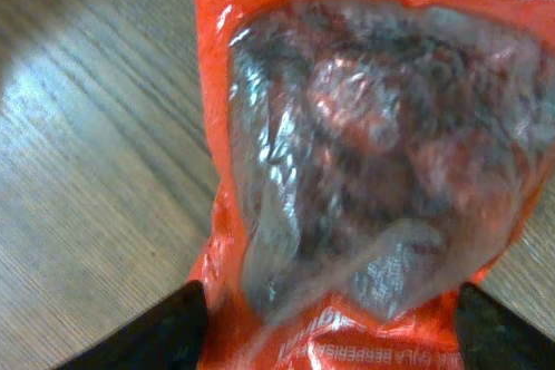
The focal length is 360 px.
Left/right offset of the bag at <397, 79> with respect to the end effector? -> Should be 1.7 cm right.
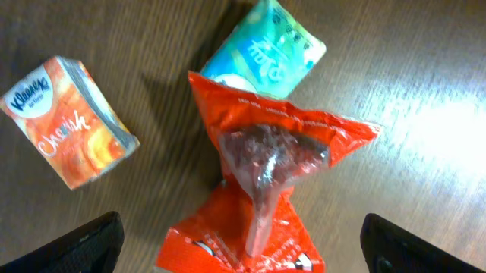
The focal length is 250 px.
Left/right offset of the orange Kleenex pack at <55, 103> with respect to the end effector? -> Should be 11.7 cm left.
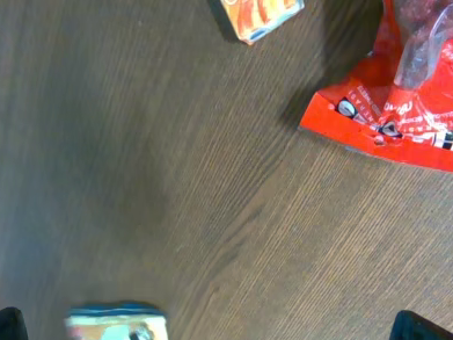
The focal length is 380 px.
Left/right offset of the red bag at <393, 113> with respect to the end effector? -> Should be 12.2 cm right.
